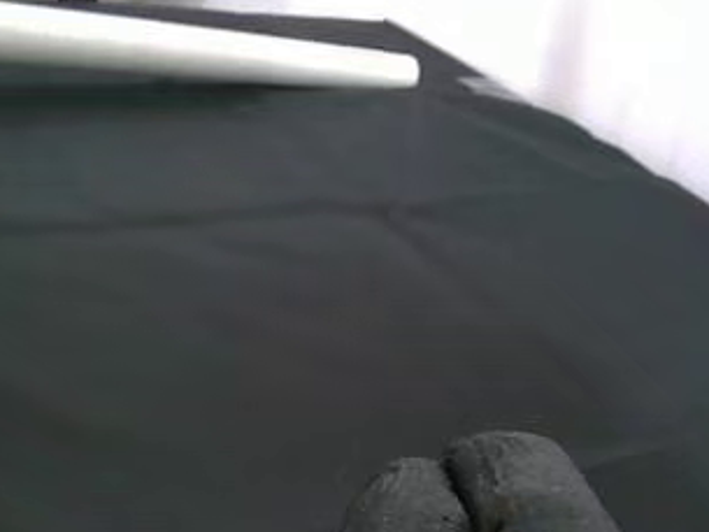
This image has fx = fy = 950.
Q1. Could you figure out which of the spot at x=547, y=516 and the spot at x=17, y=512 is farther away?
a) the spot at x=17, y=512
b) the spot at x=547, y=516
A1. a

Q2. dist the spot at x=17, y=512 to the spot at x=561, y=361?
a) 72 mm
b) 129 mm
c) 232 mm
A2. c

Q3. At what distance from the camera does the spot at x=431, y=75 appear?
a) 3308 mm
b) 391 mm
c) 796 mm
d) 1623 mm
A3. c

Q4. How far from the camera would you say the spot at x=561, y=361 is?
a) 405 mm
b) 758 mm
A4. a

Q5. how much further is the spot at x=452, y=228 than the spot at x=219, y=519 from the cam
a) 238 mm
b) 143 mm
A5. a

